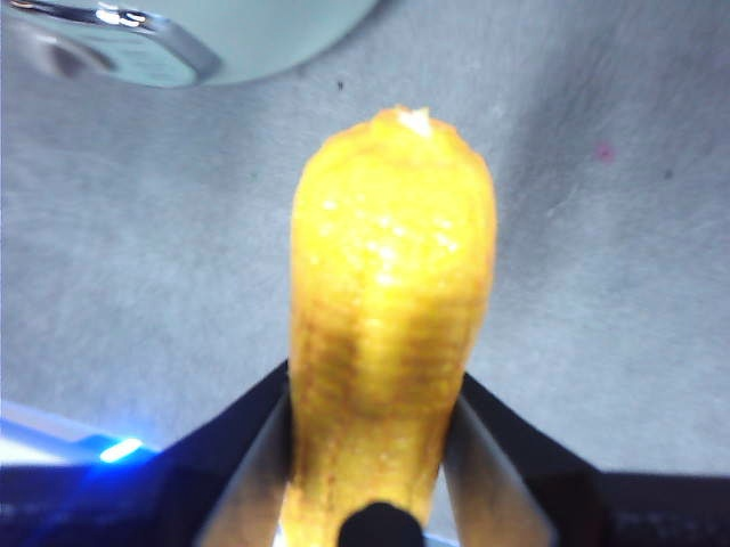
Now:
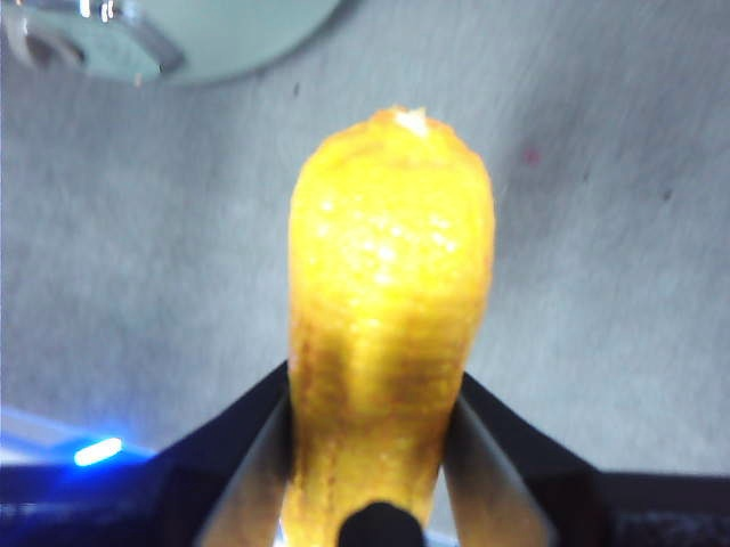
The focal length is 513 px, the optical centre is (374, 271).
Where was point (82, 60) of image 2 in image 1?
[112, 70]
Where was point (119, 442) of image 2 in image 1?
hidden
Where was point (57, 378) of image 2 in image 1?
[103, 389]
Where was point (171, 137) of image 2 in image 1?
[208, 139]
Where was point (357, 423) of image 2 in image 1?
moved
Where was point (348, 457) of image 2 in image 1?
moved
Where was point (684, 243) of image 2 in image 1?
out of view
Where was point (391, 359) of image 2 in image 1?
moved
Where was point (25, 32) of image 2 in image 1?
[49, 43]
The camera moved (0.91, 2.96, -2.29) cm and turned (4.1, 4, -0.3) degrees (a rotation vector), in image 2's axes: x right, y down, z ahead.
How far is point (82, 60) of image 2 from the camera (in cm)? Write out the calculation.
Match in image 1: (112, 70)
Lens distortion: small
Without the rotation = (112, 70) rotated by (-4.1, -4, 0.3) degrees = (74, 103)
Parallax in y = 103 - 60 = 43 px
Pixels from centre = 103 - 271 = -168 px
Depth = (focal length * move down - pixels from centre * move ahead) / parallax = (513 * 2.96 - (-168) * (-2.29)) / 43 = (1518.48 - 384.72) / 43 = 1133.76 / 43 = 26.4 cm
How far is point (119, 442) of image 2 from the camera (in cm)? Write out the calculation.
Match in image 1: hidden, so can't triangulate
Depth ≈ 34.7 cm
